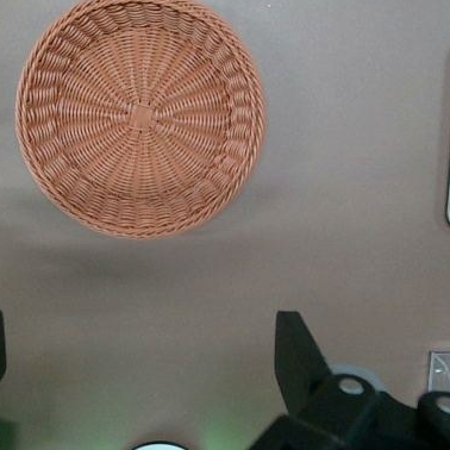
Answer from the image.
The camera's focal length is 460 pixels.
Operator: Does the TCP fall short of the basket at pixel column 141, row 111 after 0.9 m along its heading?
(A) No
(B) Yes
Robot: (A) No
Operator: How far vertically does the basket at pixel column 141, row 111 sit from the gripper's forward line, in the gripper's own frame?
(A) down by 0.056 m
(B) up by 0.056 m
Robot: (B) up by 0.056 m
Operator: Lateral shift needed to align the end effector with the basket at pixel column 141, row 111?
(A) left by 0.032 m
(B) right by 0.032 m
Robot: (A) left by 0.032 m
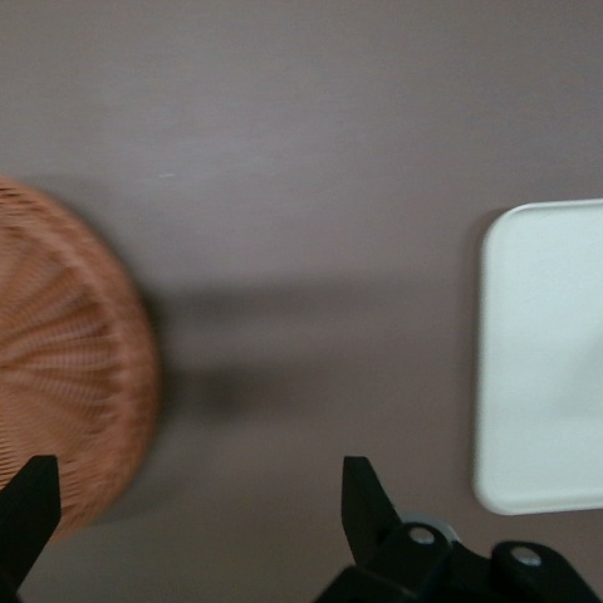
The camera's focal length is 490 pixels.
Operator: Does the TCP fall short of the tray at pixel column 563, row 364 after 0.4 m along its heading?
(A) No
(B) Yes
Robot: (A) No
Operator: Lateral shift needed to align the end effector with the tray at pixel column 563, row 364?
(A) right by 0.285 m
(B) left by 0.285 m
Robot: (A) right by 0.285 m
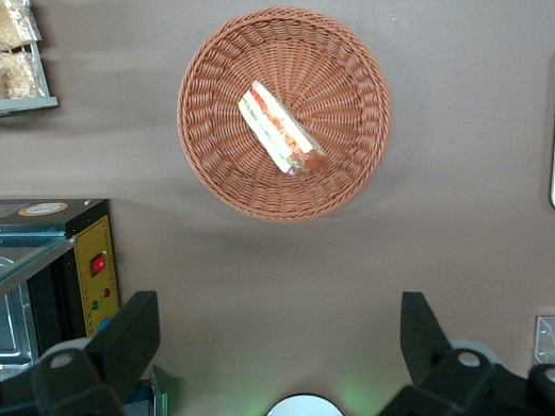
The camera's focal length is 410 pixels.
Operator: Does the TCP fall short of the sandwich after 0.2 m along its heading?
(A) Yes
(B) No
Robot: (A) Yes
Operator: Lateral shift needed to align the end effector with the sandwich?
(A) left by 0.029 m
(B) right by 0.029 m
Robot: (A) left by 0.029 m
